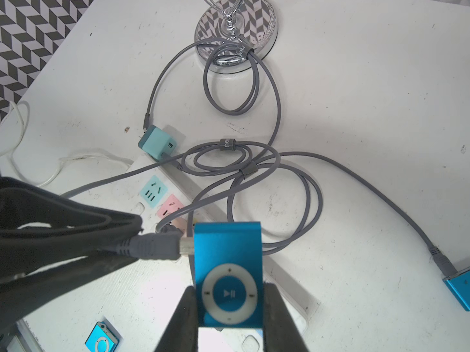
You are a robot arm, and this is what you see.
Prompt: The power strip at pixel <146, 185> — depth, in cm? Leave out the unit.
Response: 31.5

Prompt: What's the range from the camera to the teal charger at pixel <158, 142>, in cm? Leave out the unit.
Response: 33.4

Prompt: The teal charger at pixel <158, 142> width, in cm? Leave out the unit.
Response: 5.3

Prompt: How distant is the power strip at pixel <146, 185> from the teal charger at pixel <158, 142>, in cm? Leave out the unit.
Response: 6.5

